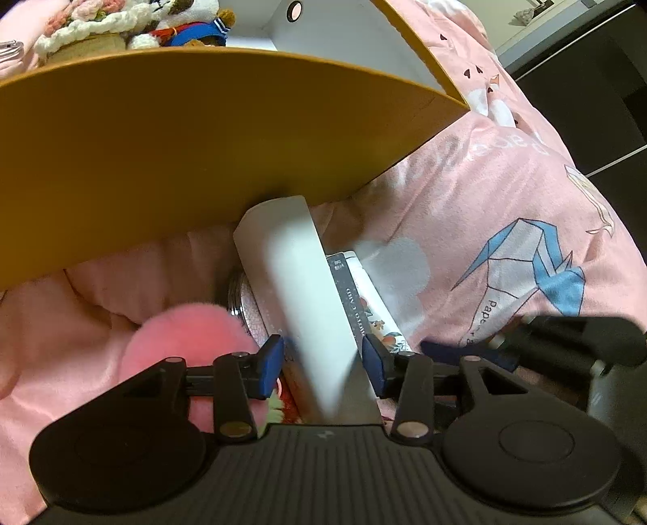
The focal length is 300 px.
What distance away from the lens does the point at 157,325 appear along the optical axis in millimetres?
125

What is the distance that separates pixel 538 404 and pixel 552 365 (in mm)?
112

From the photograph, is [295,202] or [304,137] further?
[295,202]

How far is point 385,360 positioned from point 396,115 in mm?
105

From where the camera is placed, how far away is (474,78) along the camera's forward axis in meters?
0.290

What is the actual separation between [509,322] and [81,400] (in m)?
0.267

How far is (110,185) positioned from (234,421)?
0.086 metres

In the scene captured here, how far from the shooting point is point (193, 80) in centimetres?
6.0

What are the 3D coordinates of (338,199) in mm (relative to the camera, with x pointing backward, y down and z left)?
(-220, -52, -10)

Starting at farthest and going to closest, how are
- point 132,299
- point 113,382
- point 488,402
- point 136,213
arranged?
point 132,299, point 113,382, point 136,213, point 488,402

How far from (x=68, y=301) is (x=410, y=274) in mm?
227

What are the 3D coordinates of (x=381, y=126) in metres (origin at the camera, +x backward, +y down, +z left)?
(-0.127, -0.066, -0.026)

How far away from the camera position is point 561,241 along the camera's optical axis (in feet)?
0.517

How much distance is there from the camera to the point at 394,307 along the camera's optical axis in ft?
0.724

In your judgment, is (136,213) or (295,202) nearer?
(136,213)

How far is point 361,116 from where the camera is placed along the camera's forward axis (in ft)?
0.370

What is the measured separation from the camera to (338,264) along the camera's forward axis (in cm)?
20.0

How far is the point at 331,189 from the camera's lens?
192mm

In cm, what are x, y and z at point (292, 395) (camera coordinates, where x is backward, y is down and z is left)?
(-16.7, 7.5, 1.9)

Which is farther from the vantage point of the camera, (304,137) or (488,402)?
(304,137)

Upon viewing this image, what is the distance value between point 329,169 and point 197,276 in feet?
0.349

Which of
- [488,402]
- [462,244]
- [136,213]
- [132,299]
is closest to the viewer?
[488,402]

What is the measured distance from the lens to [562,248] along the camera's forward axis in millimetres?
157
